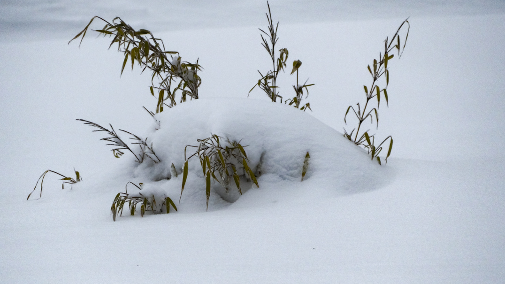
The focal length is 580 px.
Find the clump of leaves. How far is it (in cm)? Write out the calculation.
Location: (377, 95)
Endpoints: (363, 147), (403, 20)
Apparent span = √((403 - 363)² + (147 - 20)²) = 133 px
Physical span ≈ 42.0 cm
Distance from the camera = focal length × physical span / apparent span = 580 × 42.0 / 133 = 183.2 cm
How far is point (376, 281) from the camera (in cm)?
108.7
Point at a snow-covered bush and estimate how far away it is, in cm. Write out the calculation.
Location: (233, 133)
Endpoints: (47, 171), (393, 141)
Apparent span = √((393 - 47)² + (171 - 141)²) = 347 px
Physical span ≈ 94.0 cm
Distance from the camera = focal length × physical span / apparent span = 580 × 94.0 / 347 = 157.1 cm
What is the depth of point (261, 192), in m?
1.50
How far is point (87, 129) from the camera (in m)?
2.45
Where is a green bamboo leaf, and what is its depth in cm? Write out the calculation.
Location: (183, 180)
Endpoints: (179, 203), (186, 161)
Apparent span = √((186 - 179)² + (203 - 161)²) = 43 px
Physical span ≈ 10.2 cm
Distance from the camera = focal length × physical span / apparent span = 580 × 10.2 / 43 = 137.6 cm
